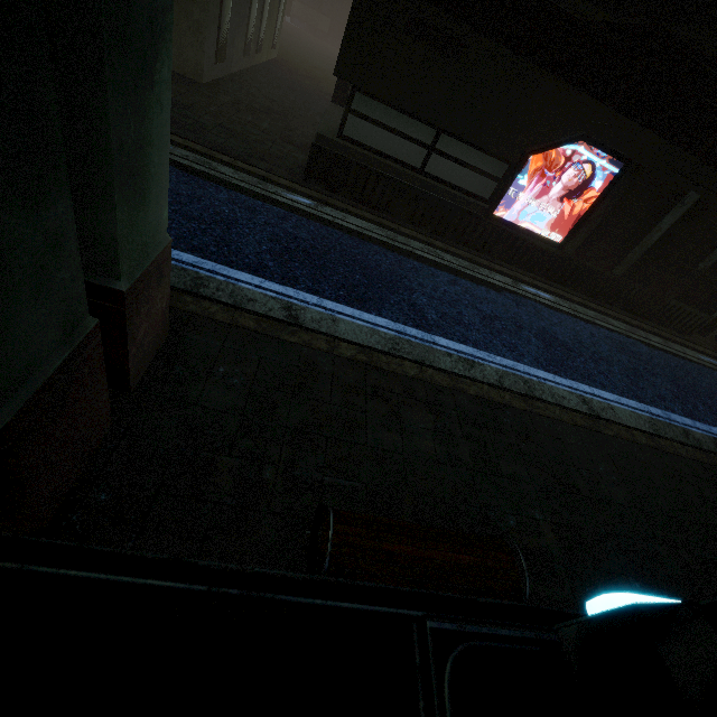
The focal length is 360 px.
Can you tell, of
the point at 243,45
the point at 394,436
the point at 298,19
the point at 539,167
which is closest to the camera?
the point at 394,436

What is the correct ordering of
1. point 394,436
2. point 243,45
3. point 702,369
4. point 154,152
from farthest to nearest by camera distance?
point 243,45, point 702,369, point 394,436, point 154,152

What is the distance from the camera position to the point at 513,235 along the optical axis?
8.77 meters

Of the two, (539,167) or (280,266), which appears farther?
(539,167)

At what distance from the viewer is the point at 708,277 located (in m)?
9.48

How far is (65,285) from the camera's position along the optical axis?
179cm

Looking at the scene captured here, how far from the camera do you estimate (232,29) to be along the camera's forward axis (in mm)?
11500

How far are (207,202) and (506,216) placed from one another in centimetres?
660

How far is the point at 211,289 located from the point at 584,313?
8783 mm

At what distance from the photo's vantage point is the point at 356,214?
26.1ft

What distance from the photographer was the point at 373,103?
24.1 ft

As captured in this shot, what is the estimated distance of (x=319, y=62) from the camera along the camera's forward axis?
81.4 feet

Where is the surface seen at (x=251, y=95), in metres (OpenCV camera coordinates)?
(-3.43, -8.42, 11.49)

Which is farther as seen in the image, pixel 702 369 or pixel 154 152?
pixel 702 369

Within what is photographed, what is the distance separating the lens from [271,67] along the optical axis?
1634 cm

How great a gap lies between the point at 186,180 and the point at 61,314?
5309 mm

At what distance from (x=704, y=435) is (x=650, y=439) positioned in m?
1.97

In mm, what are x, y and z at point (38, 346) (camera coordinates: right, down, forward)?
(-1536, -56, 1722)

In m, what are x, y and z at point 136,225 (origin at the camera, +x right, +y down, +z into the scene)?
(-1.46, -0.87, 2.35)

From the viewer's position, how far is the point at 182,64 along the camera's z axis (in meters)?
10.1

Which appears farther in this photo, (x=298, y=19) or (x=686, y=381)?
(x=298, y=19)

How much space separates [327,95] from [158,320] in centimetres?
1797

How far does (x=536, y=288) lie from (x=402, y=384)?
6.34 m
